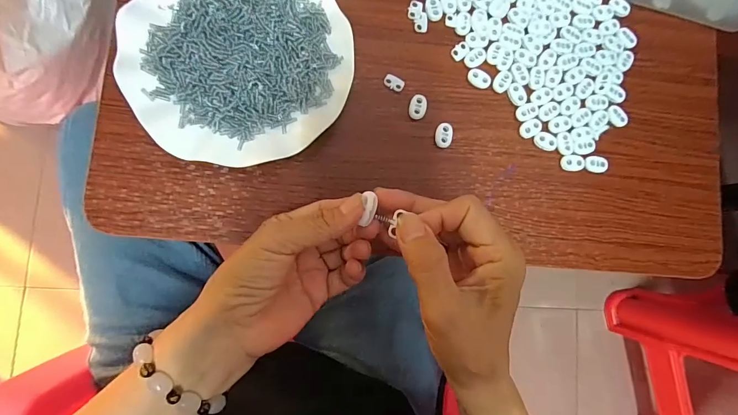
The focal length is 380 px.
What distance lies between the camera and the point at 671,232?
369 millimetres

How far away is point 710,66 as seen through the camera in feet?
1.306

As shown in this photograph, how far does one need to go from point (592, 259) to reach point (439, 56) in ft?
0.786

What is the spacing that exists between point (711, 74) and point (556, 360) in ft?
2.345

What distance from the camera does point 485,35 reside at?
14.28 inches

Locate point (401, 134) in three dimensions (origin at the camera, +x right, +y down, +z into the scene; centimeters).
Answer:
(2.9, -6.6, 34.8)

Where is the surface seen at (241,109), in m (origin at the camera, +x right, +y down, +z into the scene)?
(-0.107, -0.082, 0.319)

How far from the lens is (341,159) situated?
0.339m

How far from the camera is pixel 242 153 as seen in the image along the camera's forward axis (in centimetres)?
31.0

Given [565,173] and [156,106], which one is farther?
[565,173]

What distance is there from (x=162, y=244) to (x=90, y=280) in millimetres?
74

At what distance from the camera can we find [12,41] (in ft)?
1.729

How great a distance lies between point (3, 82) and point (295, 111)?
1.613 feet

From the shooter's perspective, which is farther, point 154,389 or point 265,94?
point 265,94

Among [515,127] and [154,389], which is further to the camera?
[515,127]

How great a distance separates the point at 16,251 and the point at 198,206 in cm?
76.0

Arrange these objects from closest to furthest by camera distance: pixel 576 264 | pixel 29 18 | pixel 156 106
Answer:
pixel 156 106
pixel 576 264
pixel 29 18

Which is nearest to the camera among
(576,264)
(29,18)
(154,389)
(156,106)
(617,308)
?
(154,389)

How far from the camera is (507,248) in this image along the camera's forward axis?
0.221 m

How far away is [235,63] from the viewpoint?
321mm

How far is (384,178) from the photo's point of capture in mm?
347

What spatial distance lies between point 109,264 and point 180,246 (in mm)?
68

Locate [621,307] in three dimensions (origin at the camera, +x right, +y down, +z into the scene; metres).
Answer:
(0.584, 0.231, 0.885)
